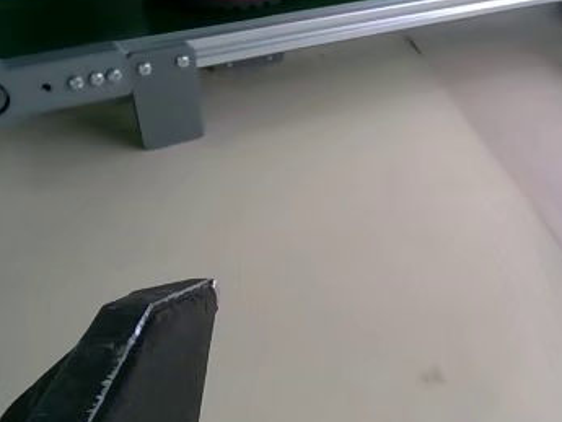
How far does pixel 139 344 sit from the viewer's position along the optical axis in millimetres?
72

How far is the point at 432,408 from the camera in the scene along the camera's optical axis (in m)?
0.281

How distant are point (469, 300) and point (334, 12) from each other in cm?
21.3

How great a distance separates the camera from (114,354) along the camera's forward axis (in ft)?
0.230

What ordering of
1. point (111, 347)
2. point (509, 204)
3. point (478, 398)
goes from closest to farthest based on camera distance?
point (111, 347), point (478, 398), point (509, 204)

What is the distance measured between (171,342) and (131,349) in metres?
0.011

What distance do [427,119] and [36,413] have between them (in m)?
0.434

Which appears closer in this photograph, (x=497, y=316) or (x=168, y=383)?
(x=168, y=383)

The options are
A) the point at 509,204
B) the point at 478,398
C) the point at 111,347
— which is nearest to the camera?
the point at 111,347

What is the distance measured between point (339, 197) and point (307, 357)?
124 mm

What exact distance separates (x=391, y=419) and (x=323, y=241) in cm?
12.1

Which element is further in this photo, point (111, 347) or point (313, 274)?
point (313, 274)

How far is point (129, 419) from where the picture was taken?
0.067 meters

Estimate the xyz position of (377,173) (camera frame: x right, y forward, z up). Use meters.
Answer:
(0.063, 0.419, 0.024)

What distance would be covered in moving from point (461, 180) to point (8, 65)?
267 millimetres

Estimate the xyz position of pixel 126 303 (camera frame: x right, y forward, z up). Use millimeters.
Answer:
(-18, 80, -11)

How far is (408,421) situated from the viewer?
0.276 meters

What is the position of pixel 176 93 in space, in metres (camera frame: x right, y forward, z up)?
(-0.060, 0.404, 0.069)

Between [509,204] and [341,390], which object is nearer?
[341,390]

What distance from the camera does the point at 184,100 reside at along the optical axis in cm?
40.9

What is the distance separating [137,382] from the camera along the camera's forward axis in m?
0.070

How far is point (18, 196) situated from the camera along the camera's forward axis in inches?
15.74

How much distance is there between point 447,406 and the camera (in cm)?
28.0
